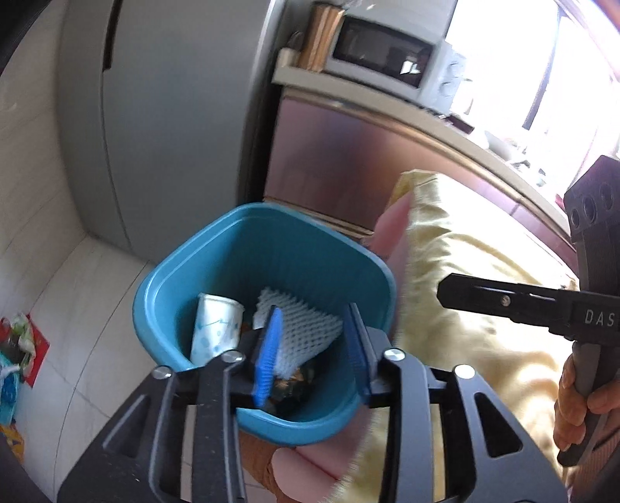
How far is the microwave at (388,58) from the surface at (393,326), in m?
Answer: roughly 0.693 m
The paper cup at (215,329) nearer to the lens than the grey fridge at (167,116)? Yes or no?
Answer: yes
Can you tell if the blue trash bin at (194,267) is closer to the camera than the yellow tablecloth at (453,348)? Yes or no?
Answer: no
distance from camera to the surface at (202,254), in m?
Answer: The depth is 0.211 m.
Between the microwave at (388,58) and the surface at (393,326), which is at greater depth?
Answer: Looks like the microwave at (388,58).
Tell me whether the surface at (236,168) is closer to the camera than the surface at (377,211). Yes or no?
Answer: yes
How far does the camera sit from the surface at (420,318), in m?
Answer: The surface at (420,318) sits about 0.155 m away.
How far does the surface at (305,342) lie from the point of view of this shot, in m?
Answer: The camera is 0.257 m from the surface at (305,342).
